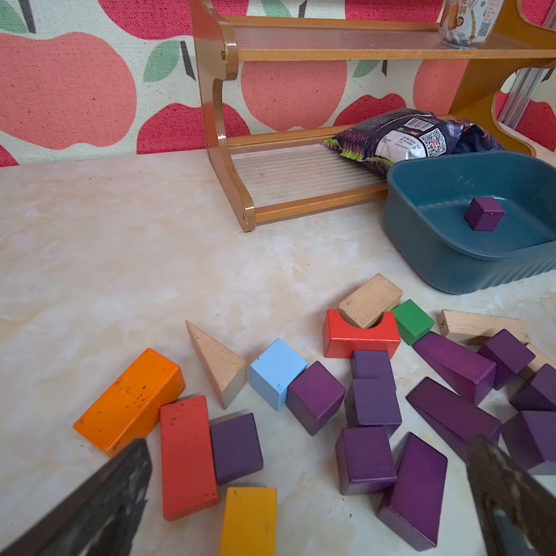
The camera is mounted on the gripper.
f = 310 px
Suppose wrapping paper unrolled sideways across the frame reached the light-blue cube at pixel (x=278, y=367) first and the purple brick at pixel (x=464, y=369) second. Which edge, left or right, did it start at? Answer: Left
Camera's-eye view: which sideways move, right or left, would risk hitting the orange block at pixel (x=119, y=420)? Answer: Left
Which image half, right or left, should the arm drop a lid in so it is on the other side from the purple brick at pixel (x=464, y=369)? Answer: Left
To drag the orange block at pixel (x=119, y=420) toward the centre of the photo, which way should it be pulled, right or left? Answer: Right
